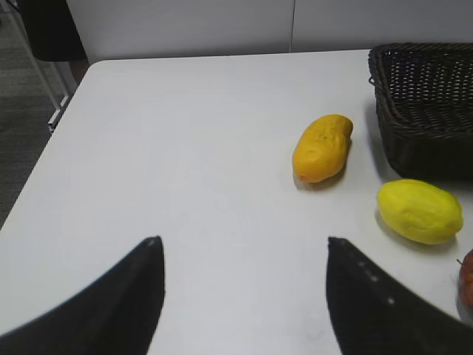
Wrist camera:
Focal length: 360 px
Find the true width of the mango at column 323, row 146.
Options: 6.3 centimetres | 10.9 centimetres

6.3 centimetres

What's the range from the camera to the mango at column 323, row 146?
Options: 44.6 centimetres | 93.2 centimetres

44.6 centimetres

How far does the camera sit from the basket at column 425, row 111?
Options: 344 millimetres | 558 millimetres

558 millimetres

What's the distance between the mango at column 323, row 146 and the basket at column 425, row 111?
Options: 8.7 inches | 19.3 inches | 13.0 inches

8.7 inches

